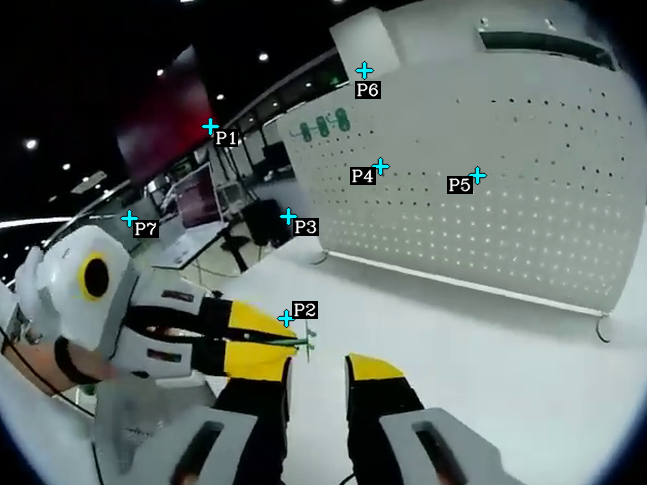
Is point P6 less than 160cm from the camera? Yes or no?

no

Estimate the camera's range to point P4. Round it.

38cm

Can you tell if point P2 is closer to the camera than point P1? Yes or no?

yes

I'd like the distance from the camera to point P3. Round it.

274cm

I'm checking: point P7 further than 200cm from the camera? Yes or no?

yes

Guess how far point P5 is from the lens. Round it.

26cm

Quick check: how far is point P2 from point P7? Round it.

616cm

